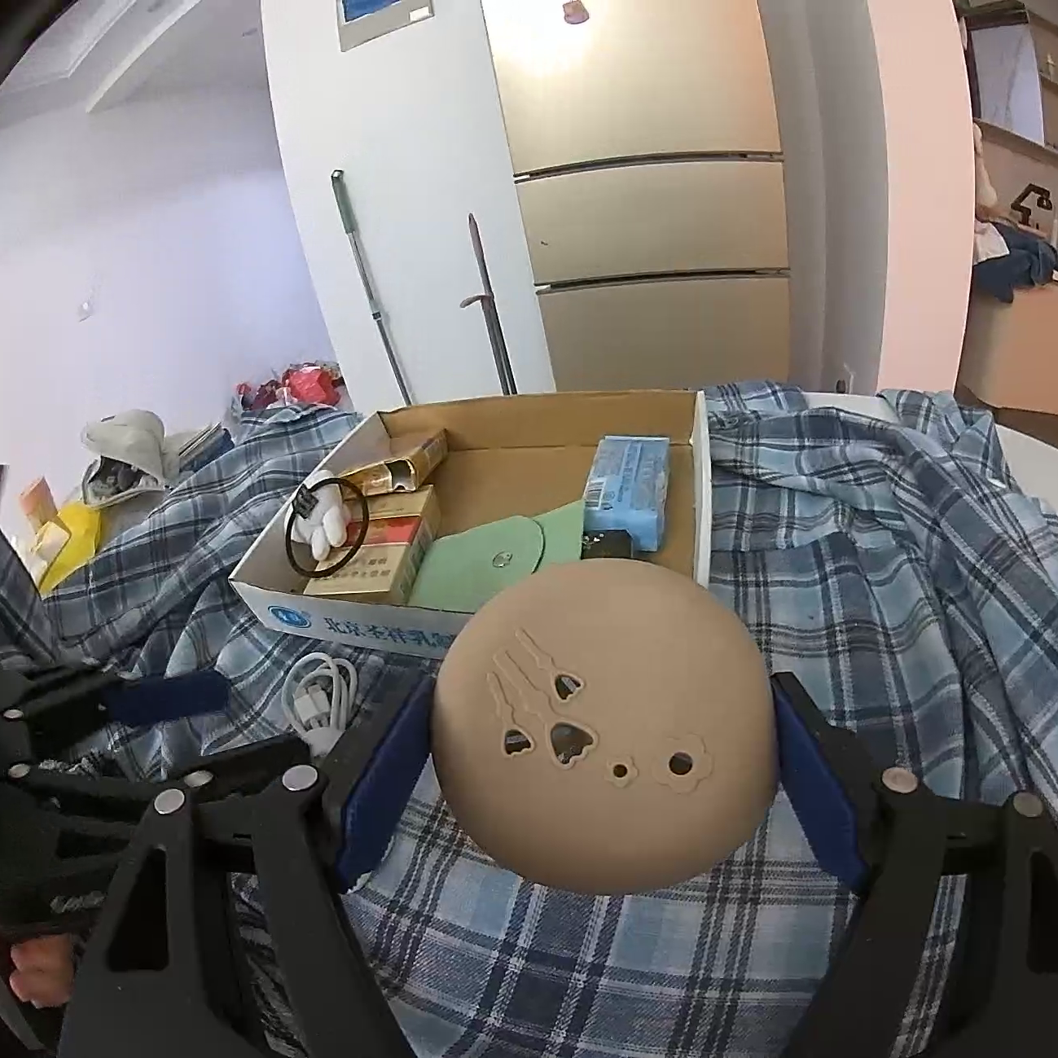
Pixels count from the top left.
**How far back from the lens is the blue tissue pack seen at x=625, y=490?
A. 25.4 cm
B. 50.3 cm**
A.

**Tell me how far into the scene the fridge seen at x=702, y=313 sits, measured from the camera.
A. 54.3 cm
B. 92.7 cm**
B.

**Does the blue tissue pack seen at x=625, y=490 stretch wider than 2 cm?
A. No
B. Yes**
B.

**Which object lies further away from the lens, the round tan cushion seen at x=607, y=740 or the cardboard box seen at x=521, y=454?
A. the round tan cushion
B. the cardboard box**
B.

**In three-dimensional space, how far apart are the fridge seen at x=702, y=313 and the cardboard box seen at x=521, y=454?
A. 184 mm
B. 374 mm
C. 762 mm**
C.

